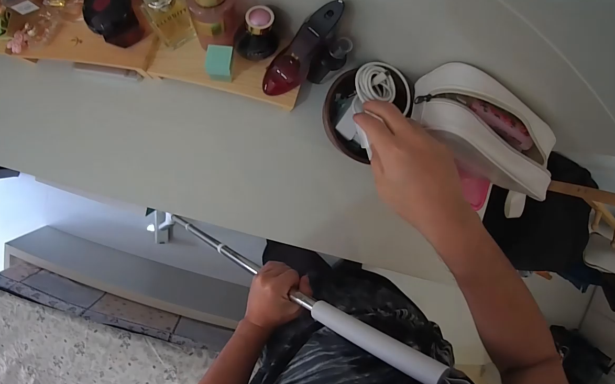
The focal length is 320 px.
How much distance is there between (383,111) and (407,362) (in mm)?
281

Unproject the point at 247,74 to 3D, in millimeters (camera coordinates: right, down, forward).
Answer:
(-79, -167, 426)

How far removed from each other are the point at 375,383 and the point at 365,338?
8.2cm

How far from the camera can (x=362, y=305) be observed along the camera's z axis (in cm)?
49.6

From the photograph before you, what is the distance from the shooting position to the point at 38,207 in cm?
109.2

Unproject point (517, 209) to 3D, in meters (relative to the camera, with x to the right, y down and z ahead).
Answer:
(0.333, 0.016, 0.429)

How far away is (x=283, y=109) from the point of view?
46.1 centimetres

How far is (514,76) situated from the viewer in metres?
0.32

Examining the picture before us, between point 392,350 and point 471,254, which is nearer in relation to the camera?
point 471,254

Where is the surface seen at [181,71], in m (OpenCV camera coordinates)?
(-0.179, -0.182, 0.426)

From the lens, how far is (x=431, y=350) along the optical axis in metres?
0.37

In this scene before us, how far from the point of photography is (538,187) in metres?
0.35

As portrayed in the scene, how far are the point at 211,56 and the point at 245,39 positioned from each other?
0.05 meters

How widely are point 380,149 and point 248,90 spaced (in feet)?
0.70

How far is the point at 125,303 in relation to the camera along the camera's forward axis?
0.93 meters

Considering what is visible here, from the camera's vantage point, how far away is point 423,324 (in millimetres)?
413

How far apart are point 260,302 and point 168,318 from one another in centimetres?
67.0

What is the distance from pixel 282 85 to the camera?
1.389ft

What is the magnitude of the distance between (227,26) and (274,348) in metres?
0.47
